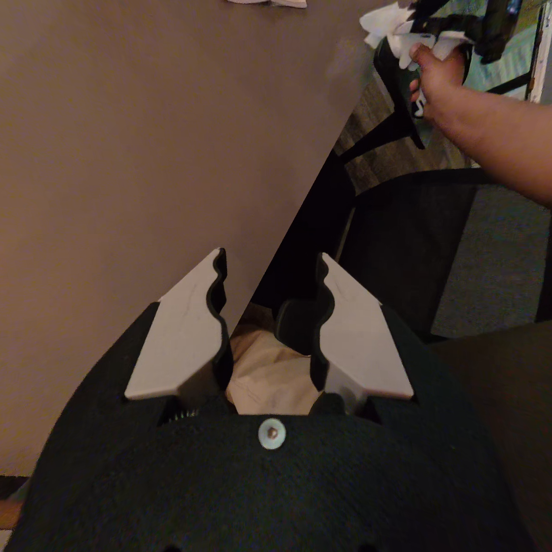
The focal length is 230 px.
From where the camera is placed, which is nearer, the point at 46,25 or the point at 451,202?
the point at 46,25

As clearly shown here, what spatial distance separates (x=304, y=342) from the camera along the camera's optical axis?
365mm

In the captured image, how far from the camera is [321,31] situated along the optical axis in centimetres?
42.4

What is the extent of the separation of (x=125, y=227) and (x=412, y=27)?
0.56m

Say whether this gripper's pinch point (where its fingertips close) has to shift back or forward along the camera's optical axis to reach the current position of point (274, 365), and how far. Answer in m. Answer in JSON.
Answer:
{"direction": "forward", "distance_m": 0.248}

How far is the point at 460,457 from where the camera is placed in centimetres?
5.0

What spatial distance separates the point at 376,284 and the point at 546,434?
49.3 centimetres

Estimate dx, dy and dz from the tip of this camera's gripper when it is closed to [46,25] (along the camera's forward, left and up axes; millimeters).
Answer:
(77, 228, 234)

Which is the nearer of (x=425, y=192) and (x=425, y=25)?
(x=425, y=25)

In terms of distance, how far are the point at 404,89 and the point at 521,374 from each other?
1.813 ft

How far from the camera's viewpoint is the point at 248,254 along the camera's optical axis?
1.231 feet

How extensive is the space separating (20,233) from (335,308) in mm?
317

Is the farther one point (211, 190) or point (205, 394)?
point (211, 190)

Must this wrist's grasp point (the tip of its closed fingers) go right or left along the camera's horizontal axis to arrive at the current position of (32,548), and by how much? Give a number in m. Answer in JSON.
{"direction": "left", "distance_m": 0.041}

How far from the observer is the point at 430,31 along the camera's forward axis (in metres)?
0.38

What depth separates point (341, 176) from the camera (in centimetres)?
73.7

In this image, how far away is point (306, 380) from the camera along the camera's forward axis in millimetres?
367

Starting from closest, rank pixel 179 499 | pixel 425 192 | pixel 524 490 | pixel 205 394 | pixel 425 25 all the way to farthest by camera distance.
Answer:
1. pixel 179 499
2. pixel 205 394
3. pixel 524 490
4. pixel 425 25
5. pixel 425 192

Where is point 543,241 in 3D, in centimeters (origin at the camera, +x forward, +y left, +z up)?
(48.6, -56.1, 7.3)

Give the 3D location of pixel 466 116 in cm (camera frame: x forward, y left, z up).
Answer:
(34.0, -28.0, 23.4)

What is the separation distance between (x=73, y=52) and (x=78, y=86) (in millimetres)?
33

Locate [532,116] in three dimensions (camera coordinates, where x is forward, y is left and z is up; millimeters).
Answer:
(290, -321, 200)

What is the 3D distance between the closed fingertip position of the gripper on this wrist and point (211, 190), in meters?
0.23

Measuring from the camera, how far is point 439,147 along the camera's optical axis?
2.21 meters

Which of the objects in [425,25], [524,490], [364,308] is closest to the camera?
[364,308]

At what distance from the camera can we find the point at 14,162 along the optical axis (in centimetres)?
22.5

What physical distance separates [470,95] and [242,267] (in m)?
0.42
